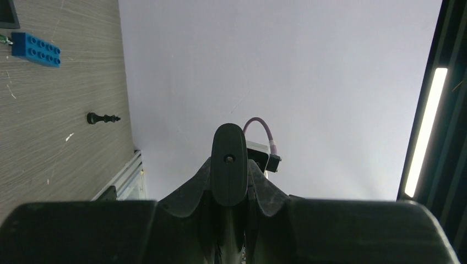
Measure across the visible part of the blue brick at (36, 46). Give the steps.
Real size ≈ 3.5 cm
Endpoints: (32, 61), (39, 38)
Apparent size = sqrt((39 - 32)^2 + (61 - 38)^2) = 24 px
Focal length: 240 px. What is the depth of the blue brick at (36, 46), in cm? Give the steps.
Distance = focal length * real size / apparent size = 240 * 3.5 / 24 = 35.0 cm
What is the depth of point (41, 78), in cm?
37.1
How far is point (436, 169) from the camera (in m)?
2.016
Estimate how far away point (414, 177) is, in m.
2.227
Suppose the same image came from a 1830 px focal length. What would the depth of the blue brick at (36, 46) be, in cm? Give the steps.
Distance = focal length * real size / apparent size = 1830 * 3.5 / 24 = 266.9 cm
